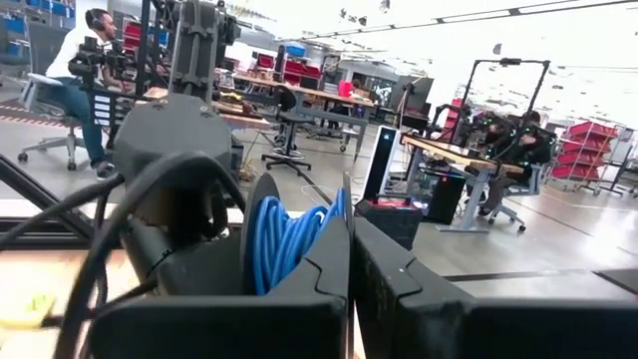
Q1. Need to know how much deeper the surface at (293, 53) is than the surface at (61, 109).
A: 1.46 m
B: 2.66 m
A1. B

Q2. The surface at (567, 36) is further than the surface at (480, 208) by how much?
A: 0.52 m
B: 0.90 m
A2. B

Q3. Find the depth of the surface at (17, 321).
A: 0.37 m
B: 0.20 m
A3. A

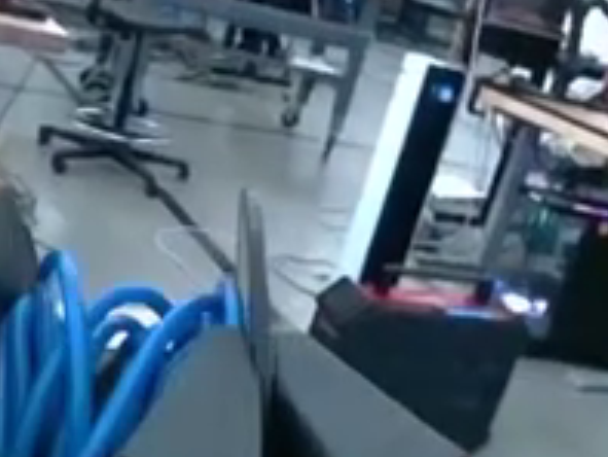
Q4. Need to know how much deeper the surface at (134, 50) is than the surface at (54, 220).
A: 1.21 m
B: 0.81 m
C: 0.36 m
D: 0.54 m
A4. D

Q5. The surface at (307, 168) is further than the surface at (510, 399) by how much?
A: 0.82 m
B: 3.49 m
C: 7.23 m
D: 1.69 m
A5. D

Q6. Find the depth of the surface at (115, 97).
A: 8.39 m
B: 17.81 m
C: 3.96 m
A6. C

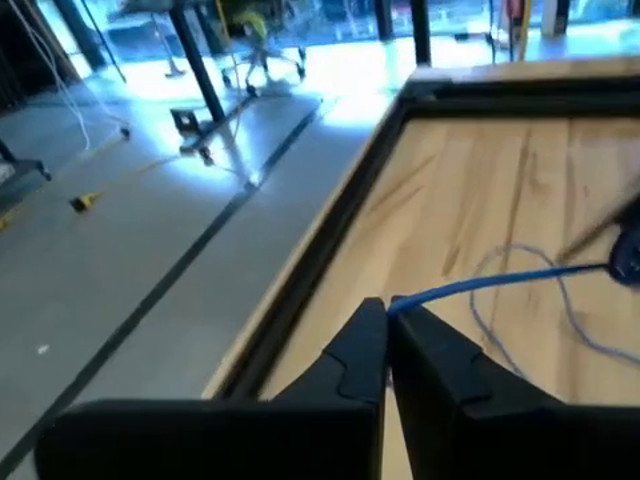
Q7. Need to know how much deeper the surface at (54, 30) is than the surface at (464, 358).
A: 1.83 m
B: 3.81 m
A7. B

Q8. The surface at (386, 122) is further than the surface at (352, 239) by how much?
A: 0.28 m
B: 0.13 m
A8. B

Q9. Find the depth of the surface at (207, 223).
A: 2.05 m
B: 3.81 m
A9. A

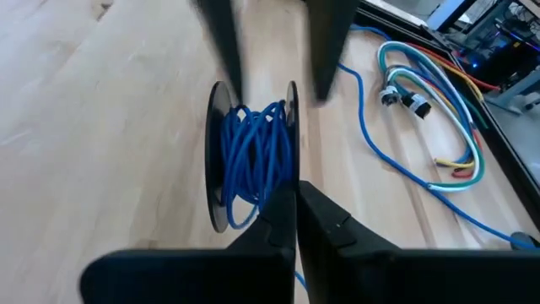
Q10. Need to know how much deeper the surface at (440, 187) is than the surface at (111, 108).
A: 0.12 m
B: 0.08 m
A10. B

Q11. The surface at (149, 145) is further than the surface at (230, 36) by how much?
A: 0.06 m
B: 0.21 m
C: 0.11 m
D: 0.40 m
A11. C

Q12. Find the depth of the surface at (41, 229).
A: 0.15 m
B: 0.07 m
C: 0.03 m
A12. A

